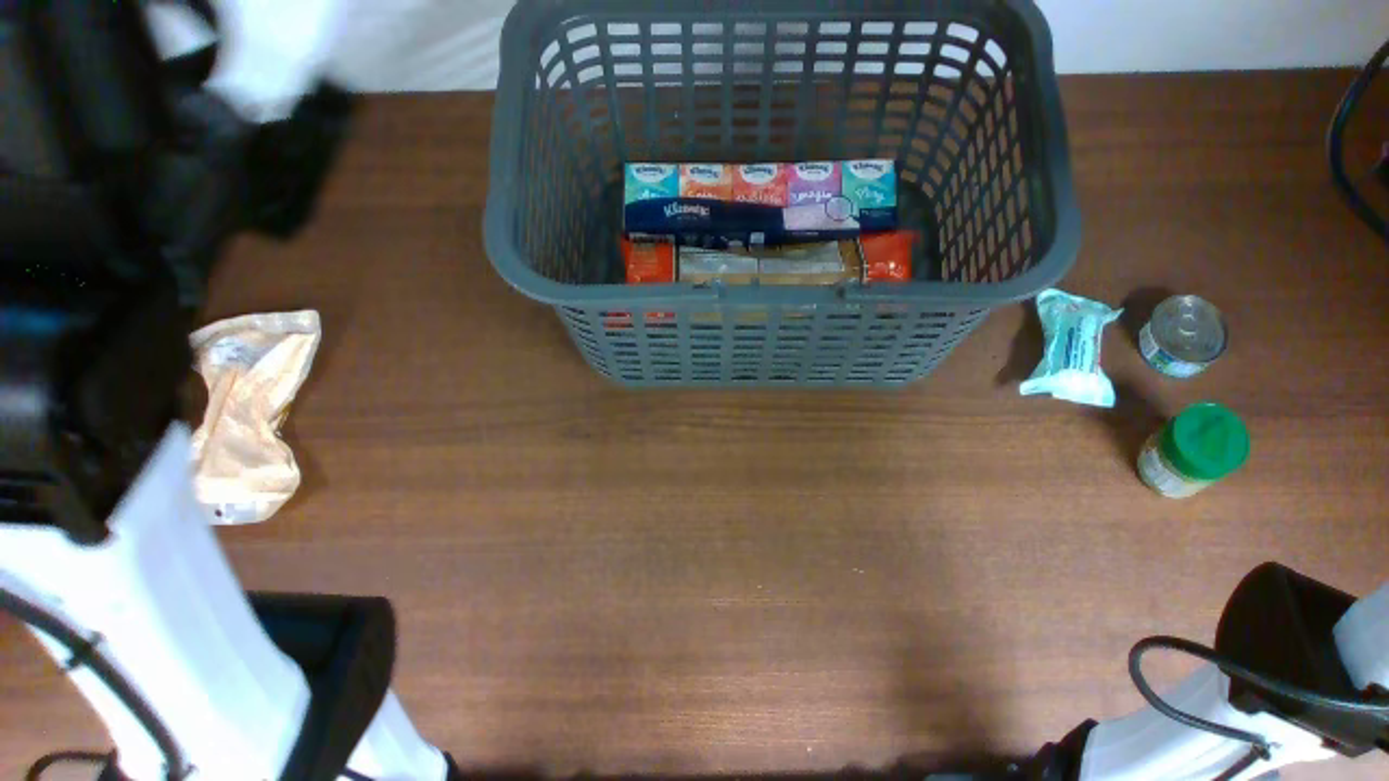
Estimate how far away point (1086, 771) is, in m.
0.672
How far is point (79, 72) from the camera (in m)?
0.293
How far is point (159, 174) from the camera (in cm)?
33.8
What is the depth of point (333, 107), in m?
0.446
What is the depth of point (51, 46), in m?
0.280
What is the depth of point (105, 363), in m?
0.281
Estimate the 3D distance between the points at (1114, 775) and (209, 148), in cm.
62.9
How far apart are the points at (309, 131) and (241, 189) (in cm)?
5.5
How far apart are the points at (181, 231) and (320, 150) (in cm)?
10.8
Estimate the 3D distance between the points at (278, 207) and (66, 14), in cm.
16.0
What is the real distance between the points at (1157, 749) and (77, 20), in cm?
64.4
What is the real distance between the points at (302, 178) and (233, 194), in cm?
6.8
